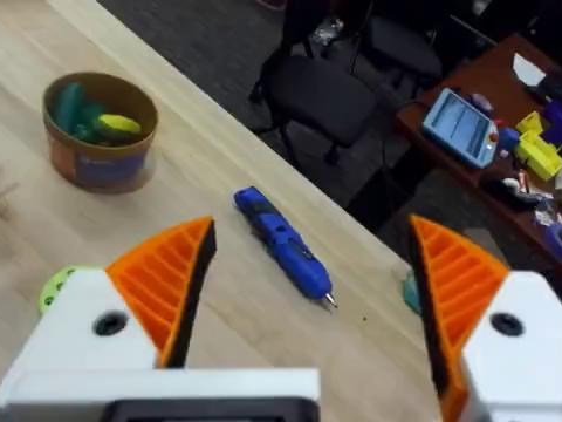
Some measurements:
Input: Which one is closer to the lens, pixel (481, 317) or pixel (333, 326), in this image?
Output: pixel (481, 317)
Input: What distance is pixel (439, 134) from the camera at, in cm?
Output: 108.9 cm
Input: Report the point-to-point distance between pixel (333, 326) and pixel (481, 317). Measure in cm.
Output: 50.6 cm
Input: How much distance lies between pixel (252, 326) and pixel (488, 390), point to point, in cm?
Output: 48.3 cm
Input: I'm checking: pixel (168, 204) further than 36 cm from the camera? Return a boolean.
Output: true
